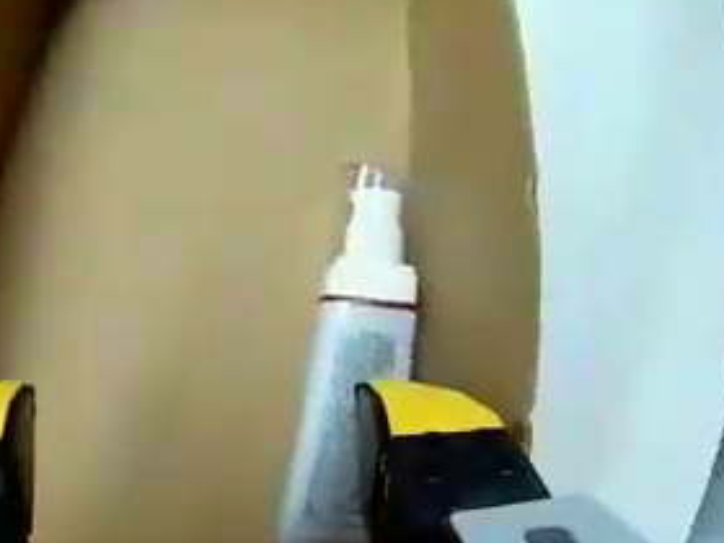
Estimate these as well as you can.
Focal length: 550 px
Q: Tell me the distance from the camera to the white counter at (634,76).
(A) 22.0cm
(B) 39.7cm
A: A
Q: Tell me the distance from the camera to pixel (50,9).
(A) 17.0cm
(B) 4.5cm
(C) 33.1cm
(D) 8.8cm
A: A
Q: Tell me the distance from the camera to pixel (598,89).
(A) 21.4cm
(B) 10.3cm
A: A
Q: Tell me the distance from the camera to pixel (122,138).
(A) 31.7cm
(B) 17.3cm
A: B
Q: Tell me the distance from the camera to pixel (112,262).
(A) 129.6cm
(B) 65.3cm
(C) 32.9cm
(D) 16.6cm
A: D
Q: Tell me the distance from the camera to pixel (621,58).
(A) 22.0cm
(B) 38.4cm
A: A
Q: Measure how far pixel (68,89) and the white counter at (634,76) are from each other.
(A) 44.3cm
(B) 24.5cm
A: B
